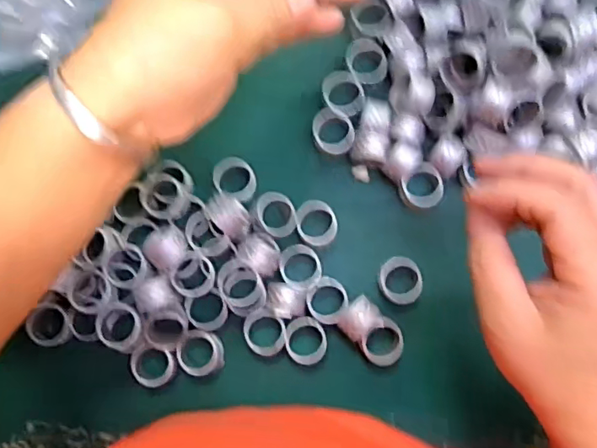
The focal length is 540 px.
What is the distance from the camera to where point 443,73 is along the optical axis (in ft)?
1.166

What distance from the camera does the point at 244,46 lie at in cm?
21.0

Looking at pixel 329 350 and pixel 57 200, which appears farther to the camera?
pixel 329 350

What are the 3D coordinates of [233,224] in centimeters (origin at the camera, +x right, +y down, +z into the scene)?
(-4.3, 0.0, 34.9)

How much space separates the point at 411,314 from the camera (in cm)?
36.9

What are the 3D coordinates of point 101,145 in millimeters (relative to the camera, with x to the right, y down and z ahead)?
(-79, -32, 215)

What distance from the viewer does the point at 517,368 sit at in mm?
247

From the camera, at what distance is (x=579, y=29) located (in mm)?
358

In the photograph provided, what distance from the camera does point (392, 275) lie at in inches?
14.18

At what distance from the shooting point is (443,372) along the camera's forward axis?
1.193 ft

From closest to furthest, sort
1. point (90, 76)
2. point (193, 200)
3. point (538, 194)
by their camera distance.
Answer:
1. point (90, 76)
2. point (538, 194)
3. point (193, 200)

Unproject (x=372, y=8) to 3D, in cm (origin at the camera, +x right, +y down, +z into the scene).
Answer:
(5.2, -15.4, 38.1)

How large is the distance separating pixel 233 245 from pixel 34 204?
0.506 feet

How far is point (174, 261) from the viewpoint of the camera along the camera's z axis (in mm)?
345

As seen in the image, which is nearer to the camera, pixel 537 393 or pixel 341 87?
pixel 537 393

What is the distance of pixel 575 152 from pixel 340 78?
0.531ft

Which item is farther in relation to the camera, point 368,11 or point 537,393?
point 368,11

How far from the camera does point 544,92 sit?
34.8cm

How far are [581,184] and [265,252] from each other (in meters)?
0.188

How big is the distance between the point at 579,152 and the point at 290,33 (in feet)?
0.694

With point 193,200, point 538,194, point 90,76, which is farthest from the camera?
point 193,200

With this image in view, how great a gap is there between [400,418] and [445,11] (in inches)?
11.14

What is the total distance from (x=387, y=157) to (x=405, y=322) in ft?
0.376
